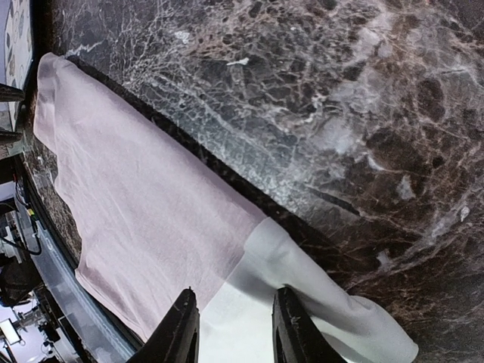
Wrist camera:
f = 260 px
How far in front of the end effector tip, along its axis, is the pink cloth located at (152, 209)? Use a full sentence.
The approach depth from the fingertips to the pink cloth located at (152, 209) is about 4.2 cm.

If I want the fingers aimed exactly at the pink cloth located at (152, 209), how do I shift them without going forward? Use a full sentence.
Lining the jaws up with the pink cloth located at (152, 209) requires a translation of 4.1 cm to the left and 2.2 cm up.

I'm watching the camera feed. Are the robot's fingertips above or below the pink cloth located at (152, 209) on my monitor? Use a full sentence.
In the photo, the robot's fingertips are below the pink cloth located at (152, 209).

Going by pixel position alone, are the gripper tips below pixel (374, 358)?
No.

